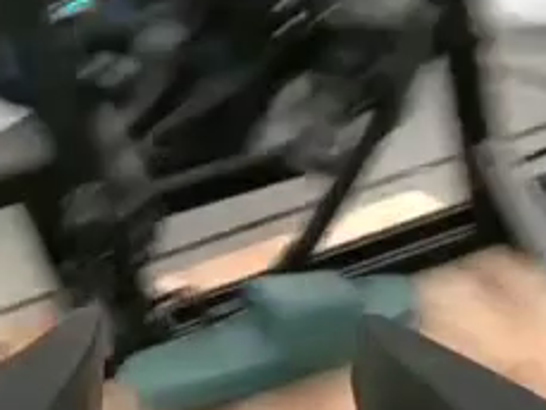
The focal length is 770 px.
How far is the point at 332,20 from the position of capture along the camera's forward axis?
51.8 cm

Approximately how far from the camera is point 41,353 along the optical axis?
0.09m

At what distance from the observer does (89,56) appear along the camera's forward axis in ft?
1.68

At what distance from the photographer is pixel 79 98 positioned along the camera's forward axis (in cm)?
52.0

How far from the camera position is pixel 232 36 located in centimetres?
50.5

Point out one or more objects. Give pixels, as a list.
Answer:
- shelved sandal (270, 339)
